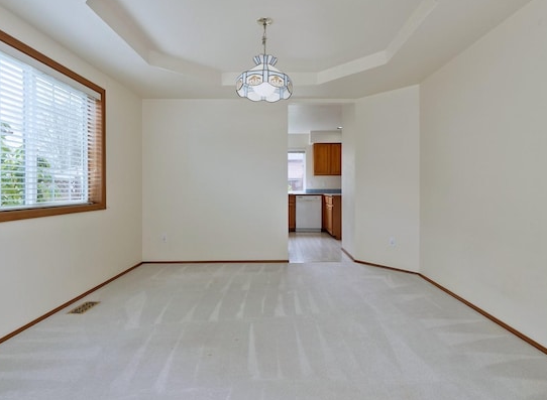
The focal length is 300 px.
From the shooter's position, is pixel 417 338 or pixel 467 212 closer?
pixel 417 338

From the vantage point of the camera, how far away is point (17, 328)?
2.14 m

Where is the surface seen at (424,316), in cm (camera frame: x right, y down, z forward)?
(122, 95, 252)

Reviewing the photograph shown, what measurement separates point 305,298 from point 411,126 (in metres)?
2.48

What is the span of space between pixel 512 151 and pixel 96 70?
3.82 meters

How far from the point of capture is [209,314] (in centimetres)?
249

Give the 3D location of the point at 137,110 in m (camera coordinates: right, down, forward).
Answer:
(-1.86, -1.23, 4.07)

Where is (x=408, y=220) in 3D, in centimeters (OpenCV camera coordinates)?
(168, 25, 386)

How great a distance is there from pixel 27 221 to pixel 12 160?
46 centimetres

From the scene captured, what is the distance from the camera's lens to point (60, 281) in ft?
8.47

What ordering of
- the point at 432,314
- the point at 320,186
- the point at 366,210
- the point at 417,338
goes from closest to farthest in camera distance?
the point at 417,338, the point at 432,314, the point at 366,210, the point at 320,186

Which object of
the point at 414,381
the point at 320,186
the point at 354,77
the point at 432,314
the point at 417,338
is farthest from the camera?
the point at 320,186

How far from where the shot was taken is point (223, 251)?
14.1 feet

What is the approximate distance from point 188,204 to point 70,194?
1.60m

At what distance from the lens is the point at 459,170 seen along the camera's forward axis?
2.95 meters

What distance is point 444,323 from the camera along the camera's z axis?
7.86 feet

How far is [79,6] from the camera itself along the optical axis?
201 cm

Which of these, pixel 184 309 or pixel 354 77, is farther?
pixel 354 77

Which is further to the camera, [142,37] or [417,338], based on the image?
[142,37]

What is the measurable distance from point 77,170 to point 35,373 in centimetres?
189

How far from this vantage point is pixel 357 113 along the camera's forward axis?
427 centimetres

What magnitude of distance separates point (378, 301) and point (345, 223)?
7.34 feet

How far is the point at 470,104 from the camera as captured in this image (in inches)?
109
